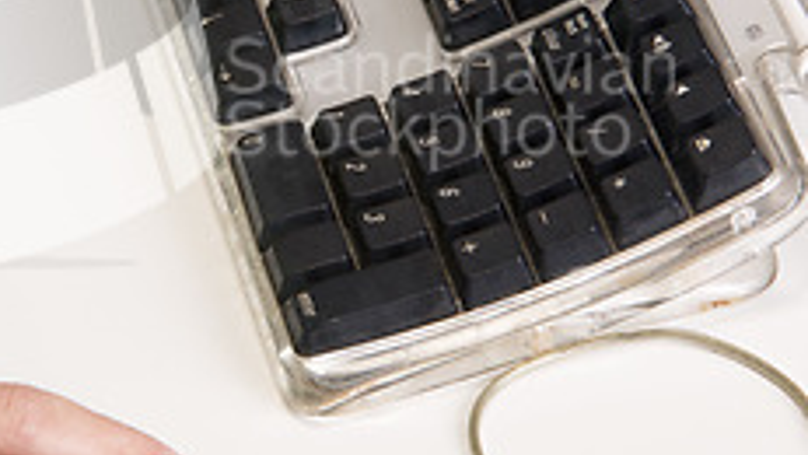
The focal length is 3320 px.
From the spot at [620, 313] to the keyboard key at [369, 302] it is 7cm.
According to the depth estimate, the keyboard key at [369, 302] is 93cm from the camera.
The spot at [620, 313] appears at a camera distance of 94cm.
